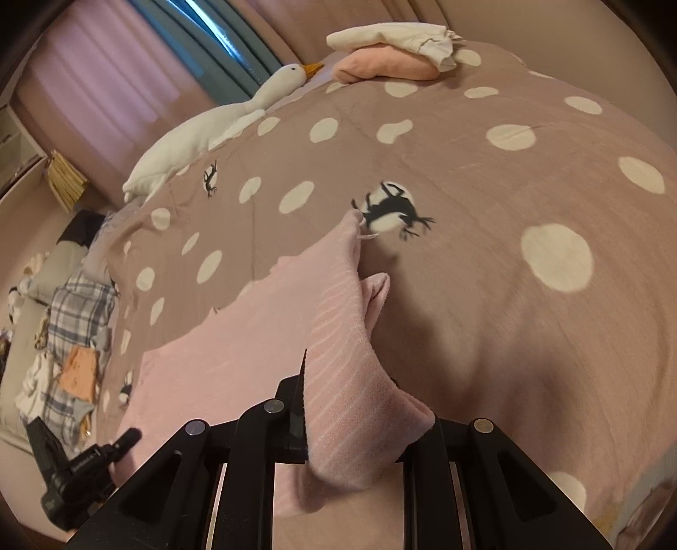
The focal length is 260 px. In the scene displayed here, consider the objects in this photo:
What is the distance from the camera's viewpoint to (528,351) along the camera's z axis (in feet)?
0.44

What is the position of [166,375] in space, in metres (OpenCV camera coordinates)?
(-0.215, 0.107, 0.263)

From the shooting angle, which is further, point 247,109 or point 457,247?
point 247,109

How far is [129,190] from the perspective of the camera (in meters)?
0.64

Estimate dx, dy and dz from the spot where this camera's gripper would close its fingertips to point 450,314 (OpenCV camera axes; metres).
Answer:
(0.081, -0.019, 0.049)

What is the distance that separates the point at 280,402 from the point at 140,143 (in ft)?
5.87

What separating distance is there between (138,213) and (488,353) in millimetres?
908

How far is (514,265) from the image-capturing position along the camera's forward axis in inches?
6.58

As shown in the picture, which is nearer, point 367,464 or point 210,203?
point 367,464

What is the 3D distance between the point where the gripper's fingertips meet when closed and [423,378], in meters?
0.07

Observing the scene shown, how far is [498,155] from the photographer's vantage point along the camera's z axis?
0.23m

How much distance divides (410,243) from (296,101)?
59.9 centimetres

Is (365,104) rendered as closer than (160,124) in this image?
Yes

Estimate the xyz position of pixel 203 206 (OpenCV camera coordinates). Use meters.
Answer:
(-0.354, -0.220, 0.597)

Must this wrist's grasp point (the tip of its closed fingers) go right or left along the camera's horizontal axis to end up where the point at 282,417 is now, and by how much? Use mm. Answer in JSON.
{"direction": "left", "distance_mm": 19}

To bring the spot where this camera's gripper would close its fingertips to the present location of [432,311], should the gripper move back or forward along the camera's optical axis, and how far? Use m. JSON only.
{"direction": "forward", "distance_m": 0.058}

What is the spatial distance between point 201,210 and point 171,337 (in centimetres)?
36.9

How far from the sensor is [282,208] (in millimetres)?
401

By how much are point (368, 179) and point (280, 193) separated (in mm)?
186

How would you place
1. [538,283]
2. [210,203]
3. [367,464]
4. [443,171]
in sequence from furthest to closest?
[210,203] → [443,171] → [538,283] → [367,464]

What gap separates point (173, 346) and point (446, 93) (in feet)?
2.05

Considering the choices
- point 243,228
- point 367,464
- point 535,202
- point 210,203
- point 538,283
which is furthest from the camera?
point 210,203

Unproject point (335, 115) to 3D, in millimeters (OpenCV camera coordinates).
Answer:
(-5, -370, 465)

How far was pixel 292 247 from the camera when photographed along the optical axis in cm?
32.5

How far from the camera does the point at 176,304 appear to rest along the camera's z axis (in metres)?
0.44

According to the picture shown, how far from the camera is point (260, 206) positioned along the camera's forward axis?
45.4 centimetres

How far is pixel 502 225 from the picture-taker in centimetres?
19.0
